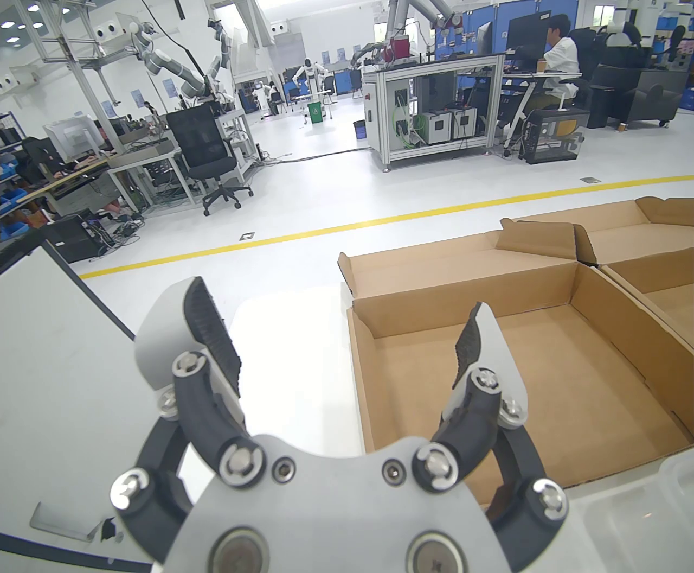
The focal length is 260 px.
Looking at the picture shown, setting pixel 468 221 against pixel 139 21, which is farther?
pixel 139 21

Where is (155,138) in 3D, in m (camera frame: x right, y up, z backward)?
(-2.312, 1.924, -3.131)

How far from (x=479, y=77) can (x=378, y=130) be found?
1.40m

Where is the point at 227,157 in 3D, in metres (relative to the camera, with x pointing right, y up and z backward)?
(-1.240, 1.494, -2.853)

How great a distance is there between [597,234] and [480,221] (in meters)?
1.57

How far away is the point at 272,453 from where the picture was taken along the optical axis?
0.06 m

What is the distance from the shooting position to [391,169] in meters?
2.96

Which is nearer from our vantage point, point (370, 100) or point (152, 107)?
point (370, 100)

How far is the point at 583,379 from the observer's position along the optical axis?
27.4cm

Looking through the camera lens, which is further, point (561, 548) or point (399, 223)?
point (399, 223)

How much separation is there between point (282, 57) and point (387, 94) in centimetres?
438.7

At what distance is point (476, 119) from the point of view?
9.297ft

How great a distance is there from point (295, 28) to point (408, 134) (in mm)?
4457

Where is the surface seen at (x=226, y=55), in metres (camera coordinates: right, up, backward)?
(-1.582, 3.325, -3.442)

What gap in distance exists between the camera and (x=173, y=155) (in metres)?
2.85

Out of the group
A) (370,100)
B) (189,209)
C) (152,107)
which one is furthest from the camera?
(152,107)

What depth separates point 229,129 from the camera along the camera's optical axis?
3193 millimetres

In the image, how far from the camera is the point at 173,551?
0.152 ft

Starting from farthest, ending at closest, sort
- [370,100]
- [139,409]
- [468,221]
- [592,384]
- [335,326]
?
[370,100]
[468,221]
[139,409]
[335,326]
[592,384]

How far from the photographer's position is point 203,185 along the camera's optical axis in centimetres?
322.9

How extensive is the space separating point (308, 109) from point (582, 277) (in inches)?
250.31

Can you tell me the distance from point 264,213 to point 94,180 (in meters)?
2.45

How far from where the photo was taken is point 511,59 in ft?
8.16
